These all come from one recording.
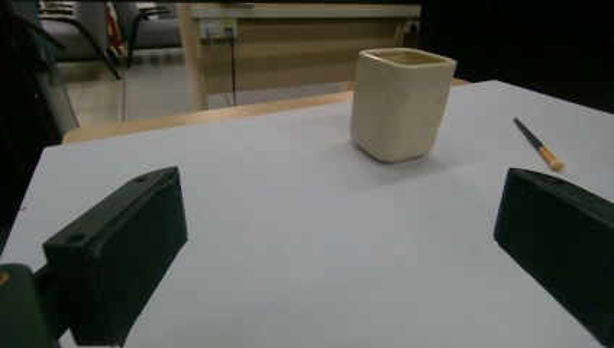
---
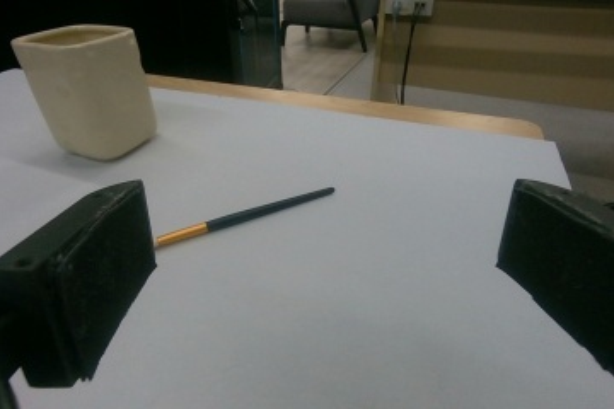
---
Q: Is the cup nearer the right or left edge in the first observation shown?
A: right
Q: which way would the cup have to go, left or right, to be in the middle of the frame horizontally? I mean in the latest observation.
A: right
